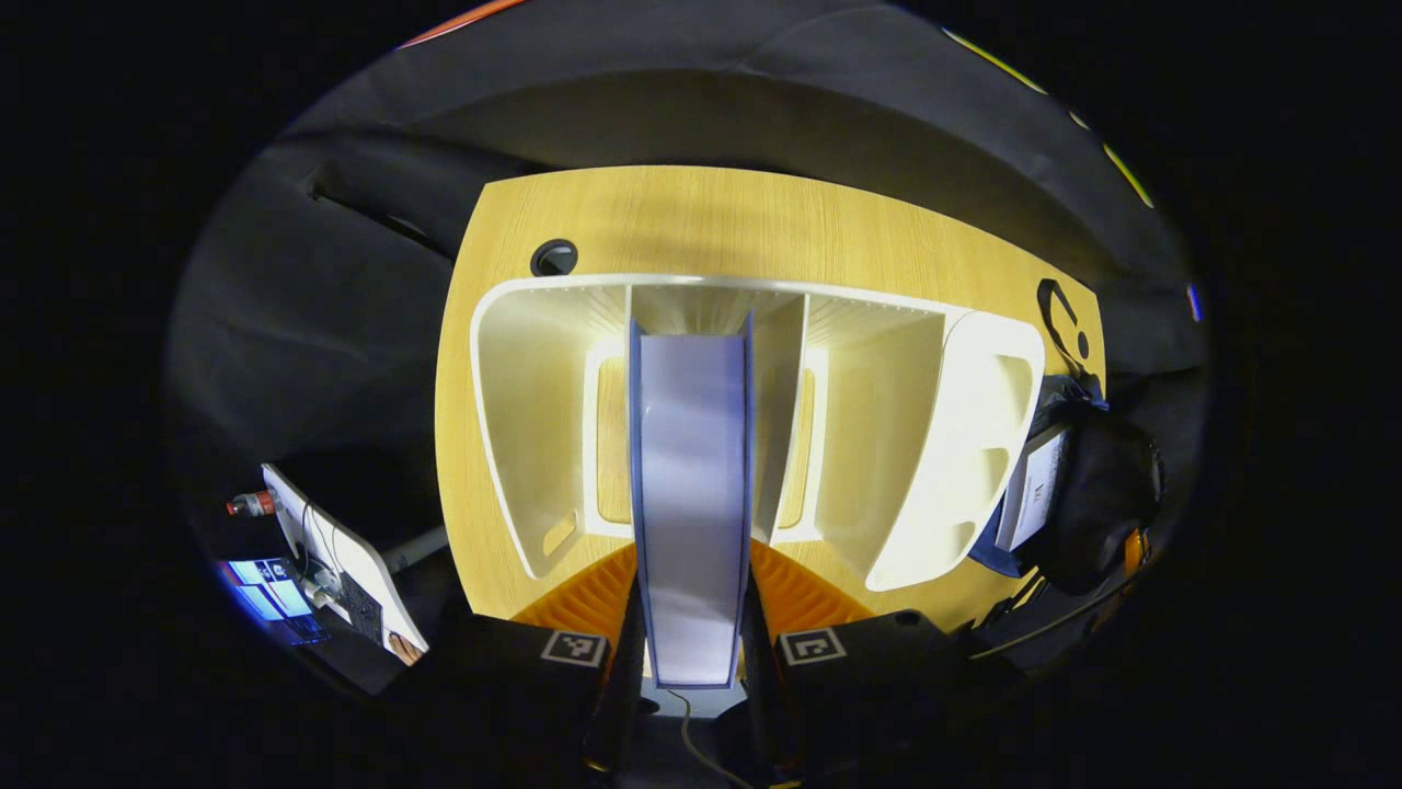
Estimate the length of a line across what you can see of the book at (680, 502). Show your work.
Real size ≈ 4.1 cm
Edges: (632, 502), (750, 502)
Size in the image = 750 − 632 = 118 px
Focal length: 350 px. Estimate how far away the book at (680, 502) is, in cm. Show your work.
Distance = focal length × real size ÷ size in the image = 350 × 4.1 ÷ 118 = 12.2 cm
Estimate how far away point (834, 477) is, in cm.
29.4
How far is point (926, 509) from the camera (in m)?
0.18
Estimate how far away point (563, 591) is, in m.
0.10
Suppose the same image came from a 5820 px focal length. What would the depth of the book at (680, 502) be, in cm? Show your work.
Distance = focal length × real size ÷ size in the image = 5820 × 4.1 ÷ 118 = 202.2 cm
